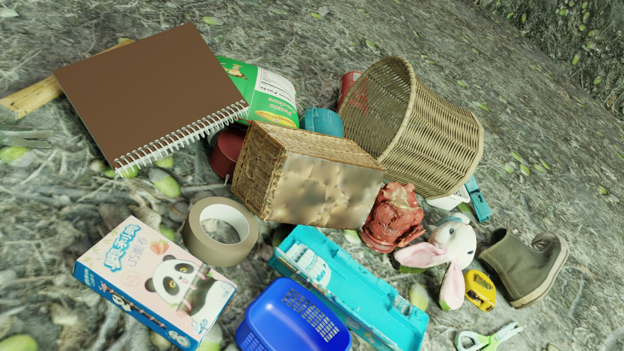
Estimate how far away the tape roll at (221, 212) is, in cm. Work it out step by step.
Edges: (182, 231), (258, 231)
True size ≈ 10.0 cm
Size in the image = 258 - 182 = 76 px
Focal length ≈ 450 px
Distance from the camera = focal length · true size / size in the image = 450 · 10.0 / 76 = 59.2 cm
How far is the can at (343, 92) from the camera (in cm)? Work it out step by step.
Edges: (360, 72), (336, 111)
True size ≈ 10.3 cm
Size in the image = √((360 - 336)² + (111 - 72)²) = 46 px
Distance from the camera = focal length · true size / size in the image = 450 · 10.3 / 46 = 100.8 cm
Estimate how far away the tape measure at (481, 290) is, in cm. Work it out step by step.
Edges: (481, 271), (481, 310)
True size ≈ 6.5 cm
Size in the image = 310 - 271 = 39 px
Distance from the camera = focal length · true size / size in the image = 450 · 6.5 / 39 = 75.0 cm
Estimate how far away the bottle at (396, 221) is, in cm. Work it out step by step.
Edges: (391, 181), (391, 252)
True size ≈ 11.1 cm
Size in the image = 252 - 181 = 71 px
Distance from the camera = focal length · true size / size in the image = 450 · 11.1 / 71 = 70.4 cm
